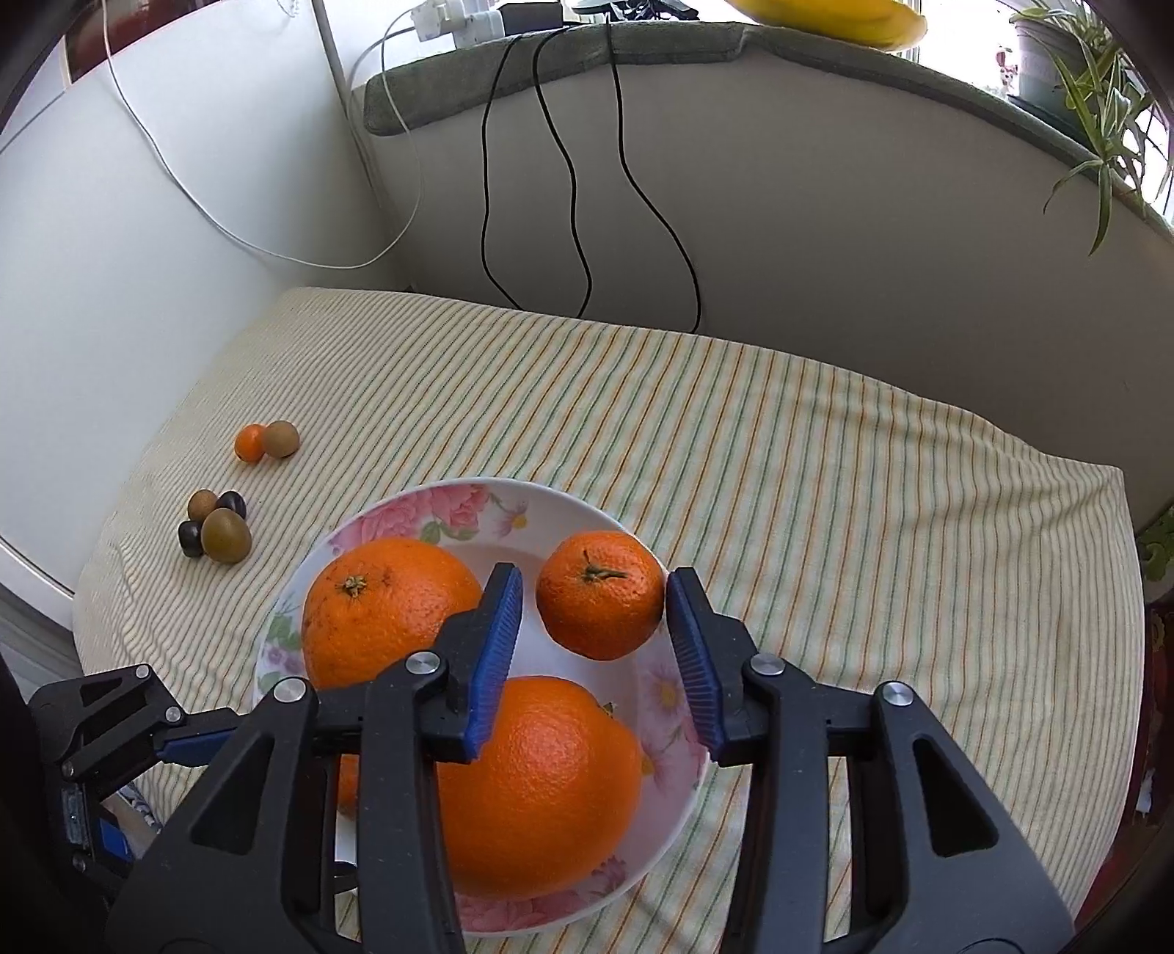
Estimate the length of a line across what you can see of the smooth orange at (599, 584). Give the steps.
True size ~ 3.3 cm
Edge pixels: (599, 531), (599, 659)
Apparent size = 659 - 531 = 128 px
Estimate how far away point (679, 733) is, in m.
0.120
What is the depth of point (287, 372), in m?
0.306
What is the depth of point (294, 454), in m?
0.252
